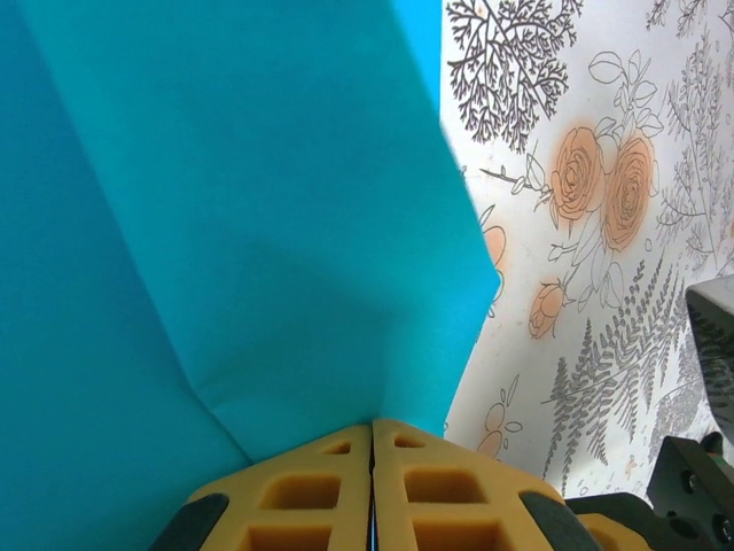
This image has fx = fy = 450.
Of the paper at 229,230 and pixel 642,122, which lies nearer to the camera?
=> Going with the paper at 229,230.
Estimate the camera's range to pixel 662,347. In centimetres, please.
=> I'd say 22.5 centimetres.
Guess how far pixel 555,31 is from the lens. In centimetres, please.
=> Its depth is about 10.6 centimetres.
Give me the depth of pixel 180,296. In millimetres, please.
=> Close to 62 millimetres.
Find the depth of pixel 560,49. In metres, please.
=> 0.109 metres.
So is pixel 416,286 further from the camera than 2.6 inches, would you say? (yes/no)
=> yes
